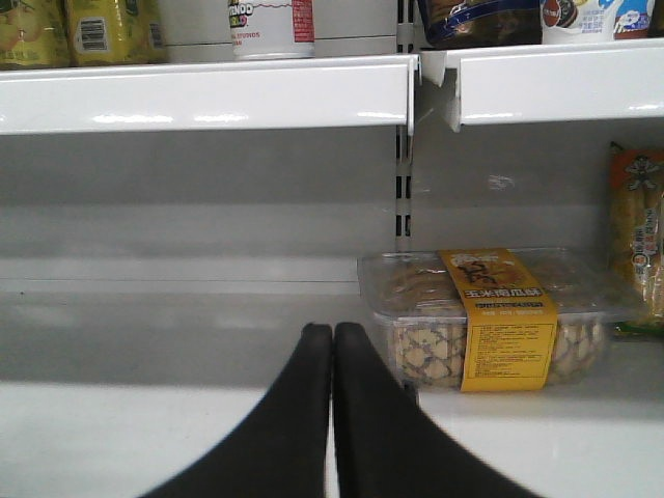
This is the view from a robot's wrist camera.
Side of the red label at 305,28 the gripper is on (as seen in the image): right
The red label at 305,28 lies, in relation to the yellow label at 513,316, on the left side of it in the image.
In this shot, the vertical image direction of the yellow label at 513,316 with respect to the red label at 305,28 is down.
